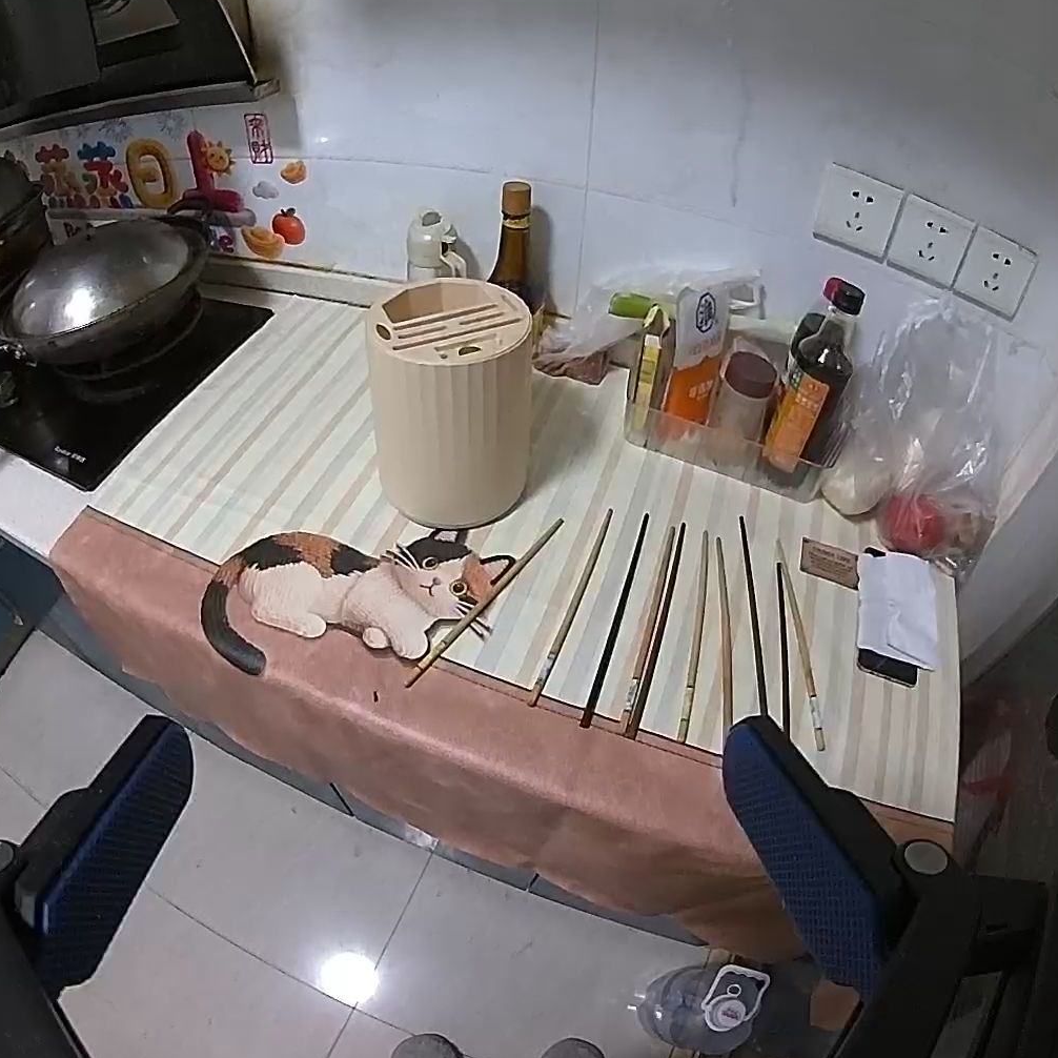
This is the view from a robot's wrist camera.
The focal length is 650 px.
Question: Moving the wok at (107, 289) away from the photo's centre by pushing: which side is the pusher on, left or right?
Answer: right

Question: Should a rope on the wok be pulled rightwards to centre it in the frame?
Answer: yes

